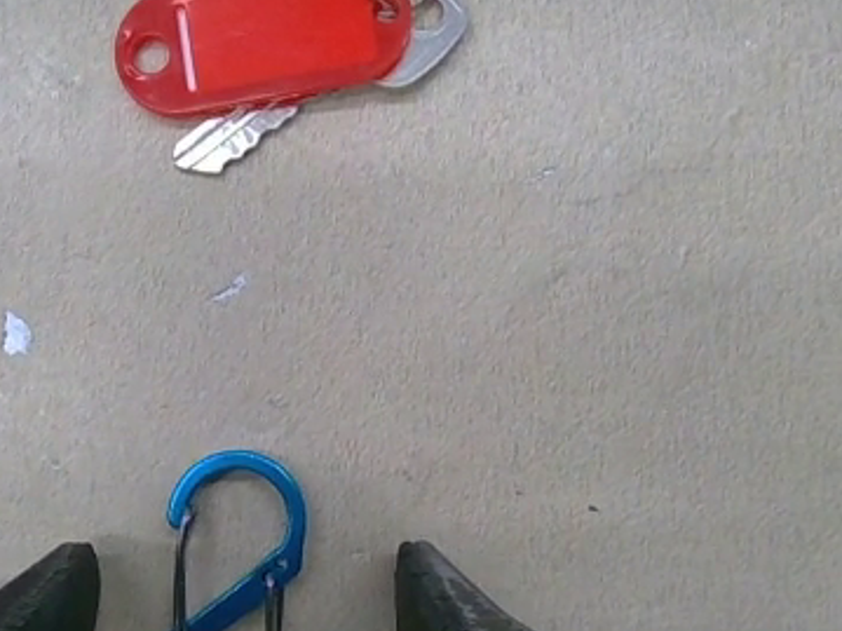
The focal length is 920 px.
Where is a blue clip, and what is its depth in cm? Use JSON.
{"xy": [261, 589], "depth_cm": 15.0}
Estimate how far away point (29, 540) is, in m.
0.15
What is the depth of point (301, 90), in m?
0.15
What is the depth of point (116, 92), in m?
0.15
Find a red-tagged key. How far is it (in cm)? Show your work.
Position in the image: (296, 29)
Endpoints: (117, 67), (409, 6)
Size in the image = sqrt((409 - 117)**2 + (67 - 6)**2) = 298 px
Physical size ~ 4.9 cm
Distance = focal length * physical size / size in the image = 920 * 4.9 / 298 = 15.1 cm
